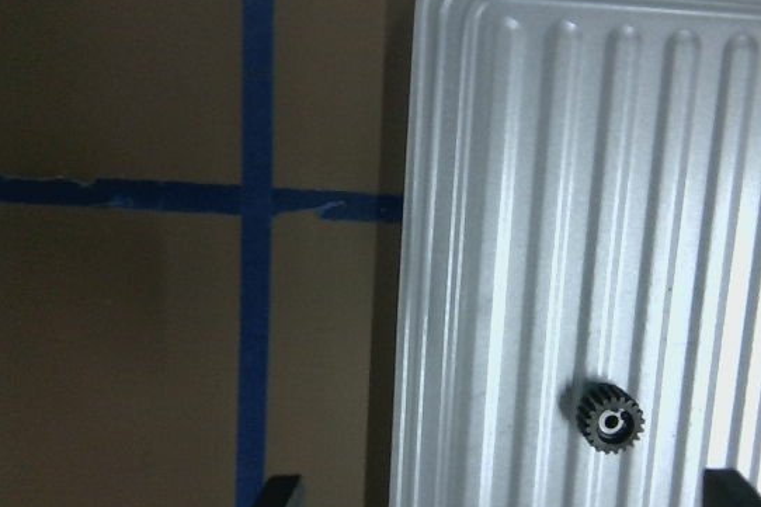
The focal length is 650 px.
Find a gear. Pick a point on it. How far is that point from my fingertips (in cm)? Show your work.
Where the fingertips would meet: pixel (498, 486), depth ≈ 16.0 cm
Gear: pixel (608, 413), depth ≈ 22.6 cm
Ahead = object depth - fingertip depth = 22.6 - 16.0 = 6.6 cm
Right of the fingertips ≈ 4.3 cm
Down from the fingertips ≈ -0.2 cm
Straight-line distance = √(ahead² + right² + down²) = √(6.6² + 4.3² + (-0.2)²) = 7.9 cm
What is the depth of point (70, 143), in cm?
21.1
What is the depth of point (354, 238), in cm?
22.1
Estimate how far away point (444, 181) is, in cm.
21.9
